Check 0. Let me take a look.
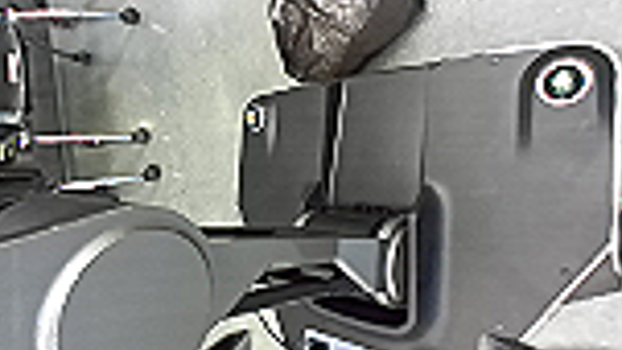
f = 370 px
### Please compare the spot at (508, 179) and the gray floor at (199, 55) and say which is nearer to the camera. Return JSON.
{"value": "spot at (508, 179)"}

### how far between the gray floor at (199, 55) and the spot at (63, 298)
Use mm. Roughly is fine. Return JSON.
{"value_mm": 1250}

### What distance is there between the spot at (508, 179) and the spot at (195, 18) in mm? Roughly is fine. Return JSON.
{"value_mm": 1215}

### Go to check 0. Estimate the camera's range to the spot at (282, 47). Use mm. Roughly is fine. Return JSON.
{"value_mm": 885}

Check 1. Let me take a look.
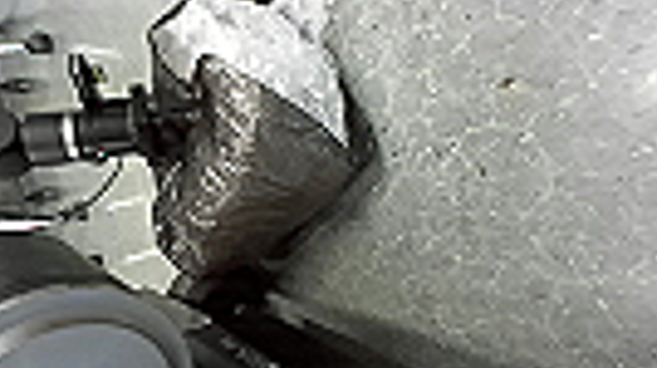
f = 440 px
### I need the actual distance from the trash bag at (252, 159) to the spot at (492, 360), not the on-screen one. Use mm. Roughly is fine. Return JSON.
{"value_mm": 289}

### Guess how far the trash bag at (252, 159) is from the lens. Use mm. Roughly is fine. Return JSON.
{"value_mm": 391}

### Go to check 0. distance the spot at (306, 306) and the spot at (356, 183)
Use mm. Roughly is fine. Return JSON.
{"value_mm": 242}

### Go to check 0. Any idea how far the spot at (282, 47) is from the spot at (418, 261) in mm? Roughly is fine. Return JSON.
{"value_mm": 599}

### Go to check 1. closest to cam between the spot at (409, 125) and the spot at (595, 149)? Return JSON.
{"value": "spot at (595, 149)"}

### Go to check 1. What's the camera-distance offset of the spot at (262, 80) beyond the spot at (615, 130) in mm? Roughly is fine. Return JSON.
{"value_mm": 88}

